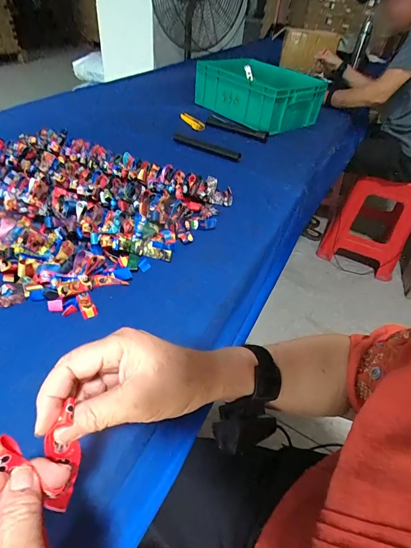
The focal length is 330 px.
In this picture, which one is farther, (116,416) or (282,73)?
(282,73)

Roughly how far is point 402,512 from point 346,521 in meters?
0.044

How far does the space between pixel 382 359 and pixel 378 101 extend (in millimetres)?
1291

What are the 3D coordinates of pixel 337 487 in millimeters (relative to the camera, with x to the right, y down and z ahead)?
(105, 171, 261)

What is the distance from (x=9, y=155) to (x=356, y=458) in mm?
885

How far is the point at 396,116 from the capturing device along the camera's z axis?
1.299m

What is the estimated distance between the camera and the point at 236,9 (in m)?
1.856

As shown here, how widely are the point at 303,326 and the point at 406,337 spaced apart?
46.32 inches

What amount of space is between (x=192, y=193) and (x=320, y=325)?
3.412ft

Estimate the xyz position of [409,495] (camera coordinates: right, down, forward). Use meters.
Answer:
(0.135, 0.146, 0.214)

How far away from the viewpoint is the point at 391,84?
117.4cm

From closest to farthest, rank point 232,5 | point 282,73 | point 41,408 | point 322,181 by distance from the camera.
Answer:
point 41,408, point 282,73, point 322,181, point 232,5

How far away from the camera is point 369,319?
1.562 m

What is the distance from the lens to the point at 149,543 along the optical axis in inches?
15.78

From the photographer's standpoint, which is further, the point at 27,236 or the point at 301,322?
the point at 301,322

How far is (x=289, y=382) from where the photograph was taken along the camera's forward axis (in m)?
0.335

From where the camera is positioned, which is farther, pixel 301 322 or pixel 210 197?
pixel 301 322

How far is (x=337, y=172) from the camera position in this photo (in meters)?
1.328

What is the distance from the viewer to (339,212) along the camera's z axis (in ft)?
8.030

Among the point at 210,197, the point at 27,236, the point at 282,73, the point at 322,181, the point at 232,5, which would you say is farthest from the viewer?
the point at 232,5

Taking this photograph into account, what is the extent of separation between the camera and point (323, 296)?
5.289ft

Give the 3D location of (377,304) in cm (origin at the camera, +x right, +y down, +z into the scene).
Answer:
(84.8, 15.0, 160.1)

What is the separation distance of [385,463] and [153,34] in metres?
2.239
